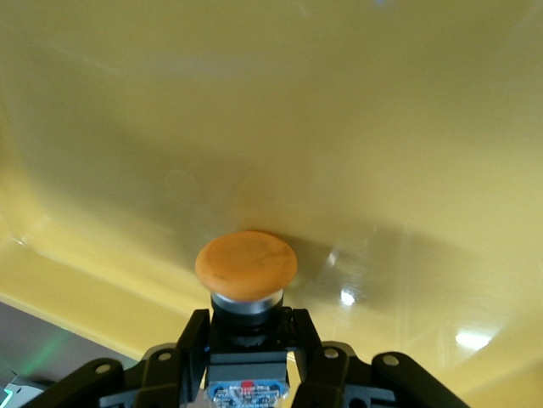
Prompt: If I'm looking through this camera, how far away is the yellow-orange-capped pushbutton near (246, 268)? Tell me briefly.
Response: Maybe 12.3 cm.

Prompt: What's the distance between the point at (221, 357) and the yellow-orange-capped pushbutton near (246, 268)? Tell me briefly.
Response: approx 3.7 cm

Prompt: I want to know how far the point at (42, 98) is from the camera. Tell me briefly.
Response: It's roughly 12.8 cm from the lens.

